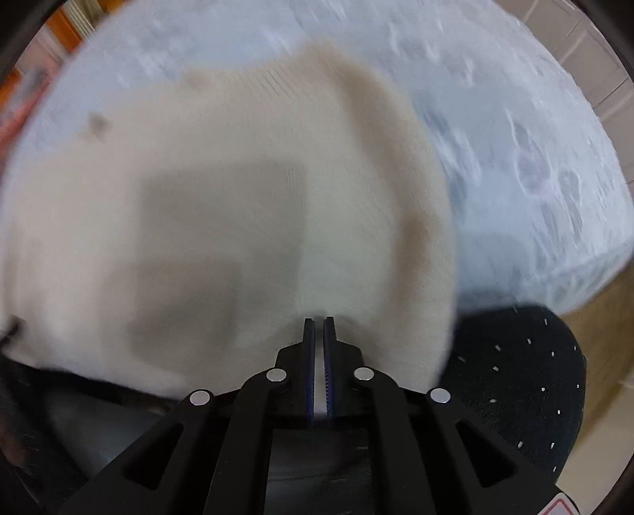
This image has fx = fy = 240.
Okay, the surface at column 440, row 309 versus the surface at column 381, row 380: which one's closer to the camera? Answer: surface at column 381, row 380
Estimate depth: the surface at column 267, row 260. Measure in cm. Leave out the unit. Answer: 14.4
the depth at the surface at column 368, row 136? Measure in cm. Leave out the unit. Answer: 14.4
What's the distance between the surface at column 440, row 309 and the surface at column 267, row 260? Measure in cm. Leave out the unit. Answer: 11.2
From this vantage point, how far off is the surface at column 484, row 359? Measure in cm. Leave out the unit. Answer: 13.6
I'm checking: the surface at column 153, row 246 further than 10 cm from the camera? Answer: Yes
What is the depth value of the surface at column 420, row 284? Measure in cm. Leave out the unit. Answer: 14.0
